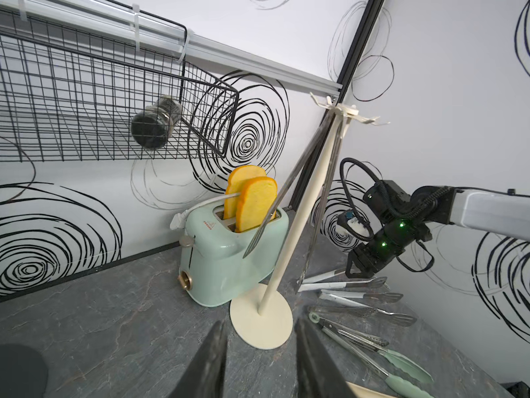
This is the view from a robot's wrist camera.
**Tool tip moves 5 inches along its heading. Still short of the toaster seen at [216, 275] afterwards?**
yes

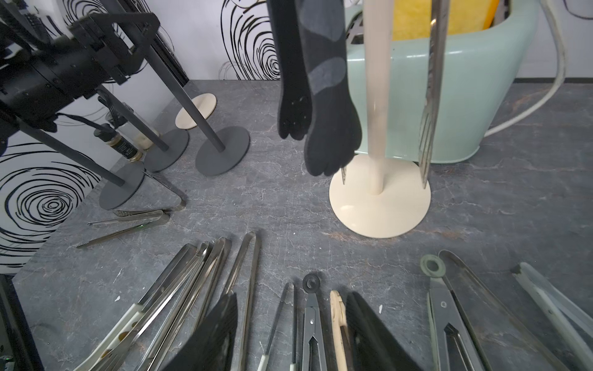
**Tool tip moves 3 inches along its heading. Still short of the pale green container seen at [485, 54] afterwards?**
yes

